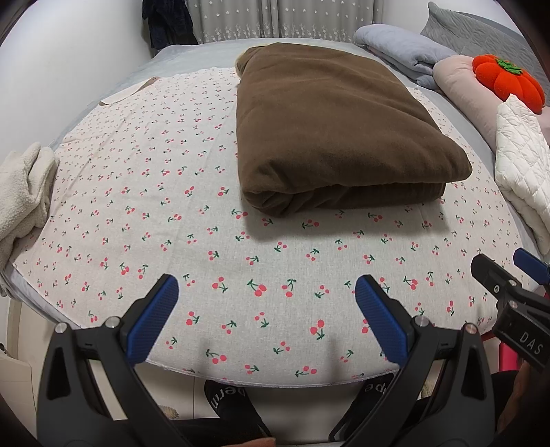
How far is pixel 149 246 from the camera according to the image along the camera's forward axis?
0.204 meters

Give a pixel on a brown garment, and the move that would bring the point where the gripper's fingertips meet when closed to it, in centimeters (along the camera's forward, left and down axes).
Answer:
(330, 130), offset (4.4, -5.9, -11.6)

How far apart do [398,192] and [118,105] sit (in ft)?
2.358

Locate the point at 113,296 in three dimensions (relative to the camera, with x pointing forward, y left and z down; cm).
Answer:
(16.9, 15.9, 8.0)

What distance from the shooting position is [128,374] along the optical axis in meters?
0.039

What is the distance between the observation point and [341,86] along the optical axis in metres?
0.206

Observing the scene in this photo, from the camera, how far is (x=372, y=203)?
20.8 centimetres

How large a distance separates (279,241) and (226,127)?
22.2 centimetres

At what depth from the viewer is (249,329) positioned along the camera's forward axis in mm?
157

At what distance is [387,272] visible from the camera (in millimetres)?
176

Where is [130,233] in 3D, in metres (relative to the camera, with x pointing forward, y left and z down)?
(0.214, 0.161, 0.016)

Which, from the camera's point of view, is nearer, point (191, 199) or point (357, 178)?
point (357, 178)

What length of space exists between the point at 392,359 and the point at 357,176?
148 mm

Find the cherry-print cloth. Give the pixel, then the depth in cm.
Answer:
(172, 206), 23.4 cm

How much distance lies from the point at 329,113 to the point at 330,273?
0.153 meters

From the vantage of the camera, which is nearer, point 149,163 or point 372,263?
point 372,263

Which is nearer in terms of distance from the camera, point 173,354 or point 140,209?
point 173,354

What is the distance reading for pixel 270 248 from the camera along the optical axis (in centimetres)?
19.8

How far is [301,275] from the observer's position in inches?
7.16
